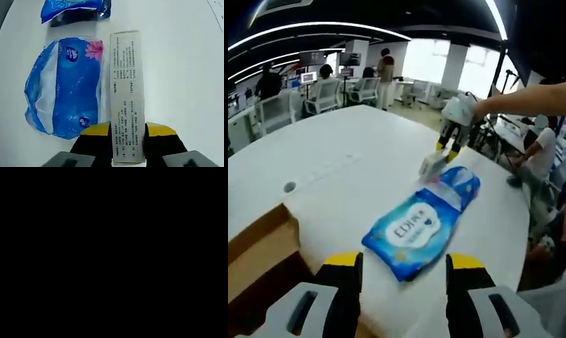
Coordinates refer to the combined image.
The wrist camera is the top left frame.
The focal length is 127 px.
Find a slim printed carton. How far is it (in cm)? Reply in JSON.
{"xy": [127, 91], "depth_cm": 10.1}
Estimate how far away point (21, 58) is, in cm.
18.8
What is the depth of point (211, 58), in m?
0.18
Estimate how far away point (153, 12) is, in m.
0.21
